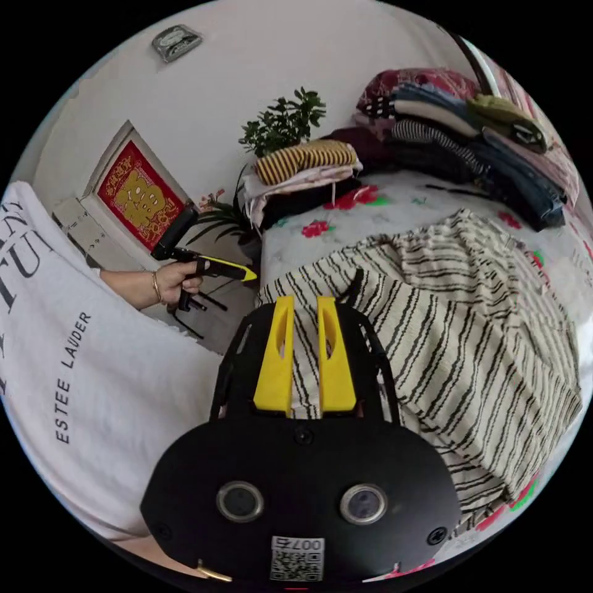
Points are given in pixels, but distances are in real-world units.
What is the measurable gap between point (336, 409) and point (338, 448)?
0.018 metres

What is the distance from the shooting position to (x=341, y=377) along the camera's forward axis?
6.8 centimetres

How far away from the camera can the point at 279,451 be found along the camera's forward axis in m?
0.040

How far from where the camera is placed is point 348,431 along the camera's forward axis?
44 mm

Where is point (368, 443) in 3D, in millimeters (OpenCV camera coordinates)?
(22, 43, 40)

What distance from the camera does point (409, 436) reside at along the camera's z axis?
0.040 m

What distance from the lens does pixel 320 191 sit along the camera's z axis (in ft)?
1.929

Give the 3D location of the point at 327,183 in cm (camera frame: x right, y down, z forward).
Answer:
(10.9, -44.4, 55.7)

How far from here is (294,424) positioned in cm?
4.8

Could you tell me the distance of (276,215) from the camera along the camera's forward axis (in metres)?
0.663

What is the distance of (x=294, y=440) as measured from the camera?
4.3 centimetres

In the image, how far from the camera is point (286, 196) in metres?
0.597

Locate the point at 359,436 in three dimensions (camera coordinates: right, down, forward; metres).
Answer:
(0.019, 0.042, 0.043)

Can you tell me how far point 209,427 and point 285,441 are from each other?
1.03 inches
